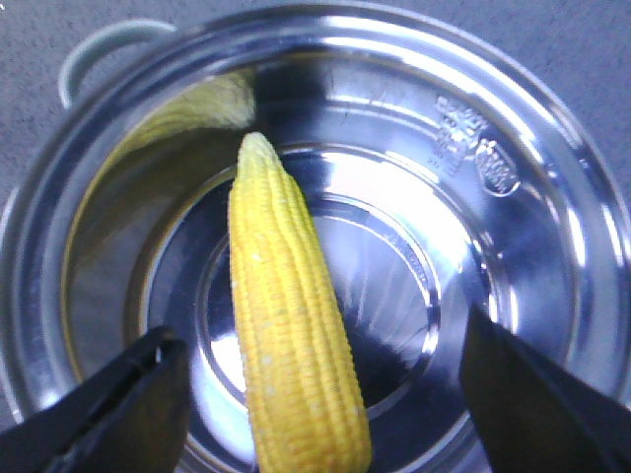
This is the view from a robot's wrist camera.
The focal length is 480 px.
Centring the pot near (458,191) horizontally in the photo means moving it to the left.
The corn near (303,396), as compared with the pot near (458,191), is found further to the left in the image.
In image terms, the vertical direction the corn must move to reach the pot near (458,191) is up.
